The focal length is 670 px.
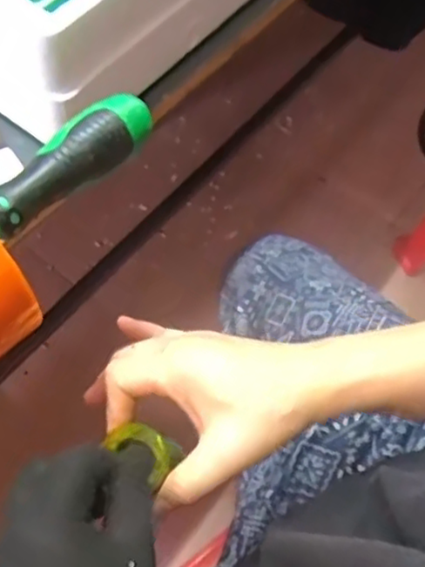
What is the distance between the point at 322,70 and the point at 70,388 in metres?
0.769

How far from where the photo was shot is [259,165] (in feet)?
4.544

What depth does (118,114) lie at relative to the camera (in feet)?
1.094

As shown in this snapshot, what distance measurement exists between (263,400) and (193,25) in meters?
0.265

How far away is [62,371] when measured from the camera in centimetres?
113.5

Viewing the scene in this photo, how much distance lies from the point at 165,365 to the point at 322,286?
265mm

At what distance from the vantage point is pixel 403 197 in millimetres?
1331

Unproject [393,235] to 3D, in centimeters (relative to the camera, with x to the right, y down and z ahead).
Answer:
(35.1, -9.5, 136.9)

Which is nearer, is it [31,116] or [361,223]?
[31,116]

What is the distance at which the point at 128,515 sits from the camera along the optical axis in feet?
1.070

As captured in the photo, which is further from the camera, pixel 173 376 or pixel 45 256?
pixel 45 256

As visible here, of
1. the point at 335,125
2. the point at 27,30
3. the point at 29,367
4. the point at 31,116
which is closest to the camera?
the point at 27,30

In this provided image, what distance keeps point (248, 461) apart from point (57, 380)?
806mm

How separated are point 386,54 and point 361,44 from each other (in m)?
0.047

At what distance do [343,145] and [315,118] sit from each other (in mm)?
79

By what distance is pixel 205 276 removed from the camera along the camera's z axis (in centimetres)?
124.2

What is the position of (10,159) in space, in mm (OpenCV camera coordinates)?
(-130, -79, 418)

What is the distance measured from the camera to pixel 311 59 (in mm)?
1315

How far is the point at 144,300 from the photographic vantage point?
1176 millimetres

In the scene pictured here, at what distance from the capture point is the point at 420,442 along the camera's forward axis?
19.55 inches

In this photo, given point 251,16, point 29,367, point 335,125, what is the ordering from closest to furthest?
point 251,16, point 29,367, point 335,125

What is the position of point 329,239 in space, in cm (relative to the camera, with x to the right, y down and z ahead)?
(23.6, -9.1, 140.7)

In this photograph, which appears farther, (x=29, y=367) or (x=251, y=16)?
(x=29, y=367)
